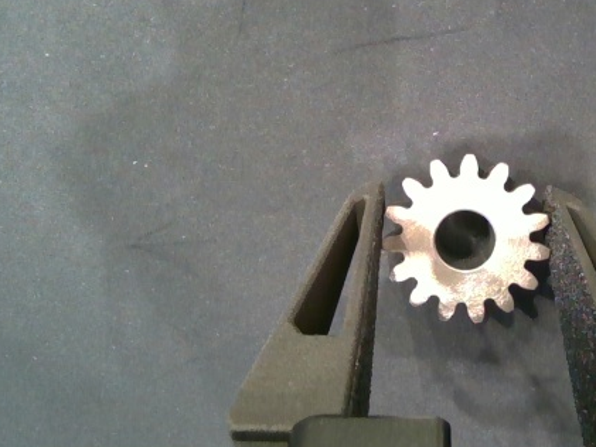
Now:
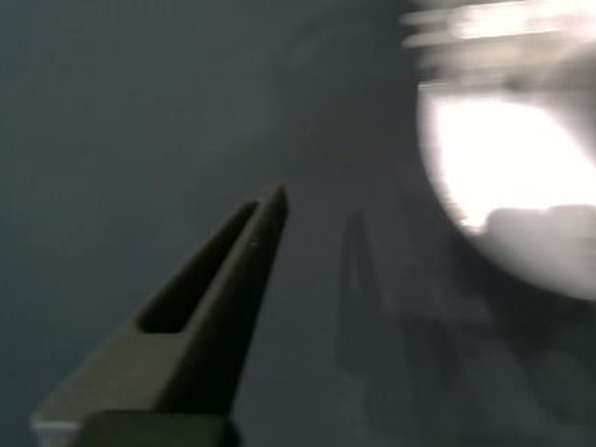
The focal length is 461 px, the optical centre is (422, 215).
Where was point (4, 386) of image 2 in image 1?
out of view
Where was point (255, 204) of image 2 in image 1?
on the gripper
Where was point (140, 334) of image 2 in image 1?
on the gripper
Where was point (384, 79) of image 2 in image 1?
out of view
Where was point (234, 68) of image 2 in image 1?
out of view
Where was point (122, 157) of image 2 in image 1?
out of view
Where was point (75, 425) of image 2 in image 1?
on the gripper
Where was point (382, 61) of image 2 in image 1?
out of view
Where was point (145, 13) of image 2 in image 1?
out of view
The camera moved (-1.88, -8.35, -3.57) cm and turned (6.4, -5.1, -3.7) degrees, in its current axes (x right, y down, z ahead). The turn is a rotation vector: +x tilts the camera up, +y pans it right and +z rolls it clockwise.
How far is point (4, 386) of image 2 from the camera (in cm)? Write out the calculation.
Same point in image 1: out of view, so can't triangulate
Depth by eye ≈ 20.2 cm
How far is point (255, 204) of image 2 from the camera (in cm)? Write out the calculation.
Same point in image 1: it moves with the camera, so can't triangulate
Depth by eye ≈ 11.4 cm
